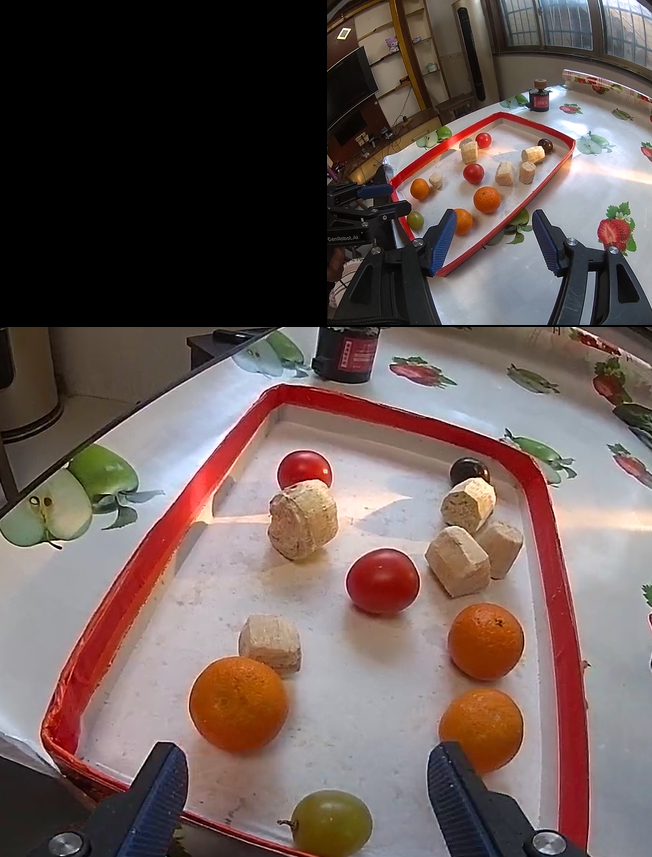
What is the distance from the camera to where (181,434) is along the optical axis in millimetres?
305

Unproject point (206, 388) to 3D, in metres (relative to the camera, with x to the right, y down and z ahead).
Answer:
(-0.093, -0.162, 0.339)

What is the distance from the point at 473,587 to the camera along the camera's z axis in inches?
9.59

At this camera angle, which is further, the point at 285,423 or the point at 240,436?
the point at 285,423

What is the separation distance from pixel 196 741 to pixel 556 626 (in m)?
0.187

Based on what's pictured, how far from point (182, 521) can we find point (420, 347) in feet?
1.556

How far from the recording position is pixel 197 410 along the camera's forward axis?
12.67 inches

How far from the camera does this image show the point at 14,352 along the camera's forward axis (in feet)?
4.384

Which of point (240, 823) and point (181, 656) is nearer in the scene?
point (240, 823)

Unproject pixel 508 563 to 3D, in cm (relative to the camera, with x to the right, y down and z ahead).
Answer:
(10.5, -1.8, 25.6)

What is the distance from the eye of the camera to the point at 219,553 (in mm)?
242

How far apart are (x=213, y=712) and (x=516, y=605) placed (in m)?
0.182

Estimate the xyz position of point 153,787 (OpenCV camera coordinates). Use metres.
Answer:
(-0.036, 0.041, 0.088)

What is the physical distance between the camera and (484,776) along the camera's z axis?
0.182 m

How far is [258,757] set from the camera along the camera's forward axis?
0.172 meters

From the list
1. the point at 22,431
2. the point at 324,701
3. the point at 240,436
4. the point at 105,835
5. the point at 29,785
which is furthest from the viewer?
the point at 22,431

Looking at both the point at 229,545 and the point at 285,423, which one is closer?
the point at 229,545

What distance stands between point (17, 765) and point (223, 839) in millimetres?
89

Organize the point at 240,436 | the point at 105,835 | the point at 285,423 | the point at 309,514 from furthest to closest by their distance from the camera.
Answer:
1. the point at 285,423
2. the point at 240,436
3. the point at 309,514
4. the point at 105,835

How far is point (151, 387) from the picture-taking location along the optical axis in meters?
1.732

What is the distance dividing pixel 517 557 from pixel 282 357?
11.63 inches

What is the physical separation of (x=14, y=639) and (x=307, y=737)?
143mm

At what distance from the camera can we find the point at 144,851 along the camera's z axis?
7.6cm
